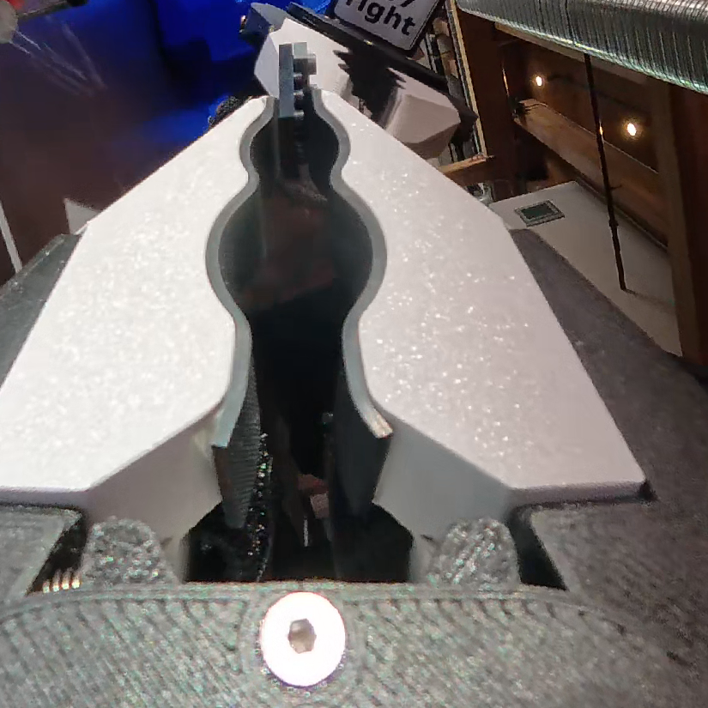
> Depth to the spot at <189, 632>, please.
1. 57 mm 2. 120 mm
1
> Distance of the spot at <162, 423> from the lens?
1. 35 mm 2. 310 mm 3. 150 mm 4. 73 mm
4
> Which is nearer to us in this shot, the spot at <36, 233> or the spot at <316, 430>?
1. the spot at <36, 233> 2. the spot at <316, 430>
1
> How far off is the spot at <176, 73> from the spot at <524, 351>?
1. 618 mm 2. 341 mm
2
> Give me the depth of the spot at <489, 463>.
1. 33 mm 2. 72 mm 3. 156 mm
2
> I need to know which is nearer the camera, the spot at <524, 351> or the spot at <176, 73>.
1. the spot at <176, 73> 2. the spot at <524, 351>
2
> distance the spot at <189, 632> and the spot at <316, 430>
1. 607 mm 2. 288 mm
2
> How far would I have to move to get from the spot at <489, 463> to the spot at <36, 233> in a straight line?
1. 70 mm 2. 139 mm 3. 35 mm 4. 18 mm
2
